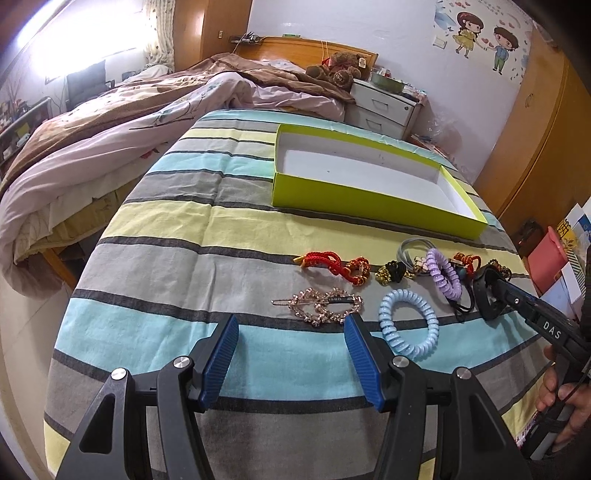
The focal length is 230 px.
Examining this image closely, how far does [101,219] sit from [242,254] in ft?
1.85

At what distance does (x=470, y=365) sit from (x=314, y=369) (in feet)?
0.44

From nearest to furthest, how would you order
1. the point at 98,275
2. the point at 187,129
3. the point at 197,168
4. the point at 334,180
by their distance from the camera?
the point at 98,275
the point at 197,168
the point at 334,180
the point at 187,129

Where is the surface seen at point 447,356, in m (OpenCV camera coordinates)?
(0.118, 0.075, 0.132)

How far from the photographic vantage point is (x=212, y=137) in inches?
11.11

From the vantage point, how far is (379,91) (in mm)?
958

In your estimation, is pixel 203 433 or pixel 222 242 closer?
pixel 203 433

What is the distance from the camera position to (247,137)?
0.29 meters

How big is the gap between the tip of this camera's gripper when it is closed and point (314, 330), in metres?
0.02

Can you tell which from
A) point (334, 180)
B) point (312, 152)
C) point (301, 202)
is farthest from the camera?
point (312, 152)

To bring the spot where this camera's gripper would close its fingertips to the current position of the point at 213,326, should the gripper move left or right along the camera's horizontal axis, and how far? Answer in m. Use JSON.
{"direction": "left", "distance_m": 0.047}

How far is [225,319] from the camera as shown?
0.11m

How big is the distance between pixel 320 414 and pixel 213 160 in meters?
0.26

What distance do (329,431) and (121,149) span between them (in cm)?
63.2

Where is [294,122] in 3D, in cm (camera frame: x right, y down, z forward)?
(0.3, -25.3, 36.7)

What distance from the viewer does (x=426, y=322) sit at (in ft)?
0.49

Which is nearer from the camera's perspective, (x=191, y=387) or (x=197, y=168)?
(x=191, y=387)

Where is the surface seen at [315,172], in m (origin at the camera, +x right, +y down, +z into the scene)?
(0.026, -0.100, 0.250)

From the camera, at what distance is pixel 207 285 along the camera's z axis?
14.0 centimetres

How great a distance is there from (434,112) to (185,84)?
1.65 meters

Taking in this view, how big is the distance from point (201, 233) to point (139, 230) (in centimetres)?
5.6

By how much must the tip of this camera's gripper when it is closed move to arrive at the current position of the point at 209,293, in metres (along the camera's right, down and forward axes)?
(-0.053, -0.012, 0.007)

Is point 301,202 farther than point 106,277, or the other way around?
point 301,202

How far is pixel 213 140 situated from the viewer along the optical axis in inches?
10.79

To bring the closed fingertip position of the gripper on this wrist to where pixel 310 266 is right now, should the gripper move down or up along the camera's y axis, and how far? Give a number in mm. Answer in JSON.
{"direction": "up", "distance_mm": 29}

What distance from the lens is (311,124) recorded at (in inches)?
14.63

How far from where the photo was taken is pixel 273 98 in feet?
2.61
